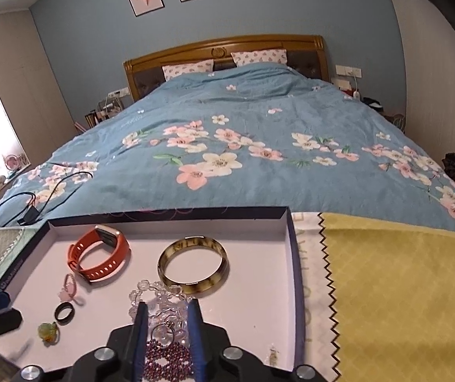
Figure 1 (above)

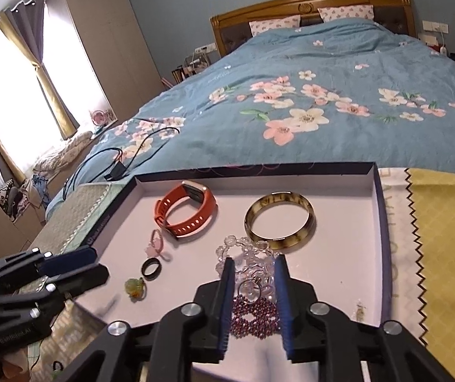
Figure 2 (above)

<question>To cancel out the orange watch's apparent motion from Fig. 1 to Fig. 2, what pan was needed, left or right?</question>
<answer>Right.</answer>
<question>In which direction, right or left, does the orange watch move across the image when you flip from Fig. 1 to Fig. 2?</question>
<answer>Right.</answer>
